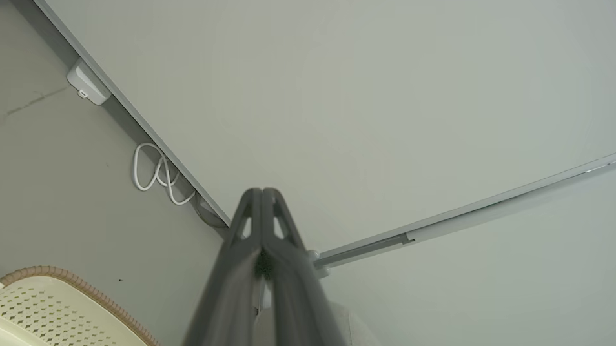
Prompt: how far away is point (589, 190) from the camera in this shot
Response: 80.5 cm

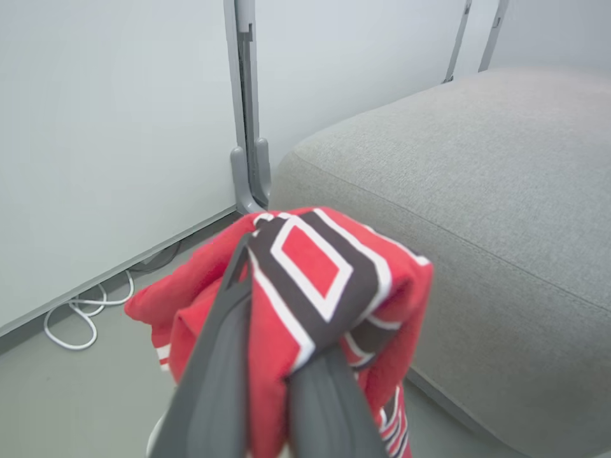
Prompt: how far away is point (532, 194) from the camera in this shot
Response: 37.6 cm

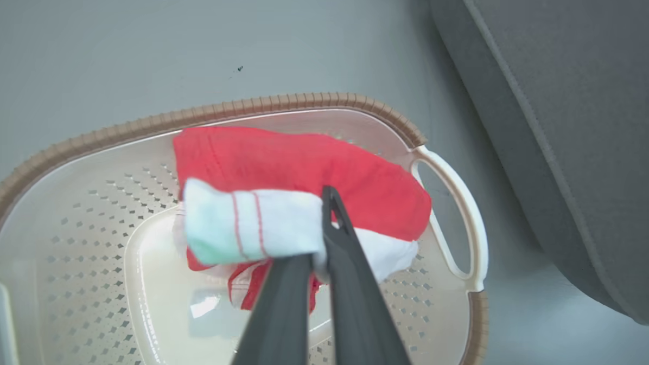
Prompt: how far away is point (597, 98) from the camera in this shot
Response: 23.1 cm

